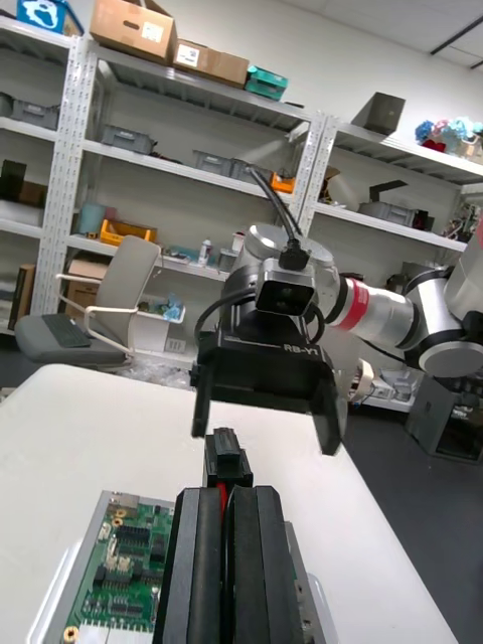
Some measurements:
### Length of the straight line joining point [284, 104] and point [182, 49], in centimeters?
62.3 centimeters.

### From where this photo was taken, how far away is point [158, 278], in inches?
109.8 inches.

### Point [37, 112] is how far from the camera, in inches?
86.5 inches.

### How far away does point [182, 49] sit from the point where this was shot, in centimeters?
209.3 centimeters.

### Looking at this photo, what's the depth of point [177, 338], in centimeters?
290.8 centimeters.

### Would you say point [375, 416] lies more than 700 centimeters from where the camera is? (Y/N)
N.

